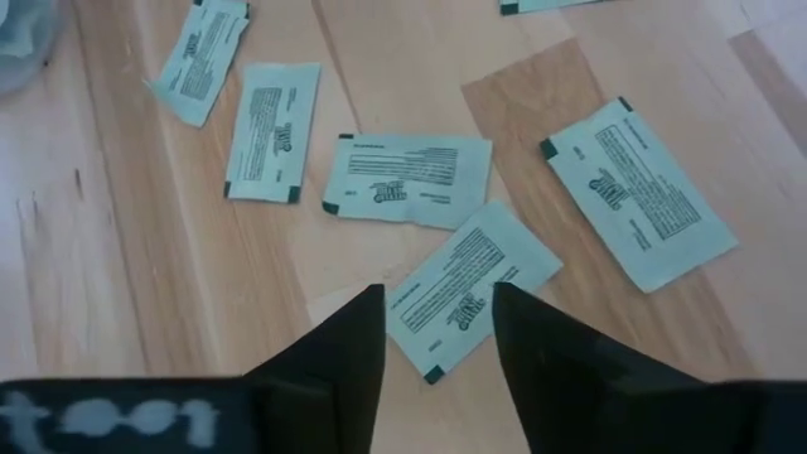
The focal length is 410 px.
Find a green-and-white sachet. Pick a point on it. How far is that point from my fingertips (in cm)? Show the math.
Where the fingertips would meet: pixel (443, 302), depth ≈ 11.0 cm
Green-and-white sachet: pixel (279, 96), depth ≈ 17.8 cm
Forward = object depth - fingertip depth = 17.8 - 11.0 = 6.8 cm
Right of the fingertips ≈ -6.6 cm
Down from the fingertips ≈ -7.8 cm
Total distance = √(forward² + right² + down²) = √(6.8² + (-6.6)² + (-7.8)²) = 12.3 cm
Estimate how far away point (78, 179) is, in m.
0.196
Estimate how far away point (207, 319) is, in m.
0.168
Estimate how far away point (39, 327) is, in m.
0.186
